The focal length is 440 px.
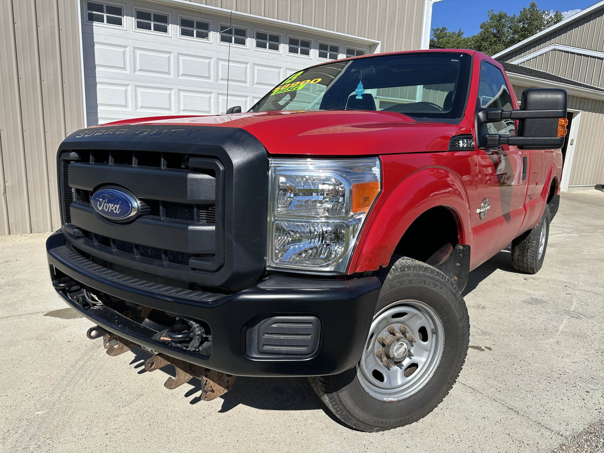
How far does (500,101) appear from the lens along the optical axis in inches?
132

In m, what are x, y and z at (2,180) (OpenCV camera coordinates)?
(-3.98, -0.61, 5.80)

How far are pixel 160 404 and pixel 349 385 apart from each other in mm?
1093

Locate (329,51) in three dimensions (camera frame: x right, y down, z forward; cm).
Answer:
(52, -328, 816)

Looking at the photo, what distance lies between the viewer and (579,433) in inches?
85.7

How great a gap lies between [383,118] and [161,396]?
1.94 meters

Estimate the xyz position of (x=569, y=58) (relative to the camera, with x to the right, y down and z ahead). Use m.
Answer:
(9.77, -6.14, 15.94)

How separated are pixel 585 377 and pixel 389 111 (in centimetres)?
204

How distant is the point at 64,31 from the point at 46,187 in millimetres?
2106

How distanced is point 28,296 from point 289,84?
293cm

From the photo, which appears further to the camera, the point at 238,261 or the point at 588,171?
the point at 588,171

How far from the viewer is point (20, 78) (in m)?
5.66

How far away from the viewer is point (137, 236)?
6.30 ft

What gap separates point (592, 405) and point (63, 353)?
3220 millimetres

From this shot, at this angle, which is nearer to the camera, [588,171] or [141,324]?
[141,324]

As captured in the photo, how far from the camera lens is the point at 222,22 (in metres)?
6.94

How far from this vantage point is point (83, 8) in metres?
5.95

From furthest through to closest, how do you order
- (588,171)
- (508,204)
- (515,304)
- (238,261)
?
1. (588,171)
2. (515,304)
3. (508,204)
4. (238,261)

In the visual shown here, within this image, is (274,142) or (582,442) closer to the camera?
(274,142)

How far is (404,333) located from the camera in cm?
214

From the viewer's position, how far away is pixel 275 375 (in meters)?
1.72

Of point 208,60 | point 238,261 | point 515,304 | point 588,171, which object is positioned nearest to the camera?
point 238,261

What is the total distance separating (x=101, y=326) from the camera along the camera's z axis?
2.09 m
